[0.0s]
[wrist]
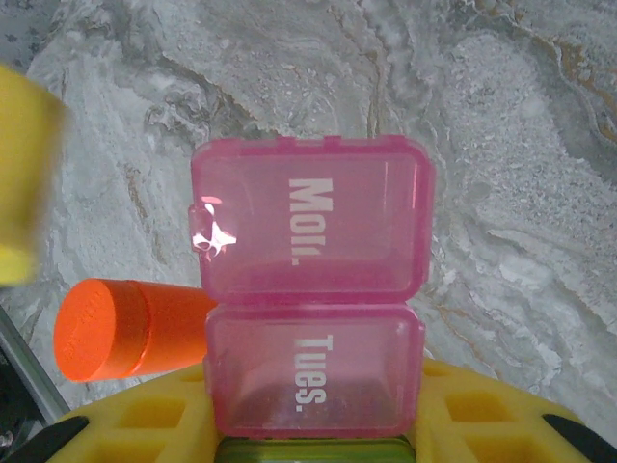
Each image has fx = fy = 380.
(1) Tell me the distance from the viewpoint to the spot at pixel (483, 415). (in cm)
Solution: 7.1 cm
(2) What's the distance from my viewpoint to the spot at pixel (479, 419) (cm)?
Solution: 7.1 cm
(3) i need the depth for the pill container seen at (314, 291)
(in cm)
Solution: 6.5 cm
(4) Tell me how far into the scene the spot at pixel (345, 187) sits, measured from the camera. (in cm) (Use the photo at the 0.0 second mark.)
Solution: 6.0 cm
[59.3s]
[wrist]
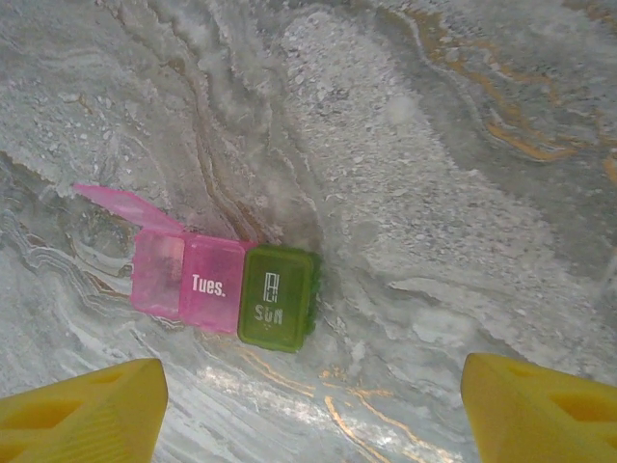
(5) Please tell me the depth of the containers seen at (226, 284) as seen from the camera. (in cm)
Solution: 15.9 cm
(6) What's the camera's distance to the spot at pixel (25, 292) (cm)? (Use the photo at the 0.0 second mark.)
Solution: 41.7 cm
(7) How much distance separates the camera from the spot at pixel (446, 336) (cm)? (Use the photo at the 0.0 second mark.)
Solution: 20.8 cm
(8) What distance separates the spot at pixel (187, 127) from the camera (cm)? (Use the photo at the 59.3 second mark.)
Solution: 18.8 cm
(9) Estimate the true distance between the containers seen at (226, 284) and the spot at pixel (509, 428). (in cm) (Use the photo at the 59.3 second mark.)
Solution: 11.4 cm
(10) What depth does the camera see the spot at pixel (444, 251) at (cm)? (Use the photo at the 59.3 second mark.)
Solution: 15.5 cm
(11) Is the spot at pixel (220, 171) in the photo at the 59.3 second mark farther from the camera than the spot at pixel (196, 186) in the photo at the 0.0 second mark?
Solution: yes
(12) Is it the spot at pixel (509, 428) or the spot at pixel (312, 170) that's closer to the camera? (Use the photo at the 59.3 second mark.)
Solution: the spot at pixel (509, 428)
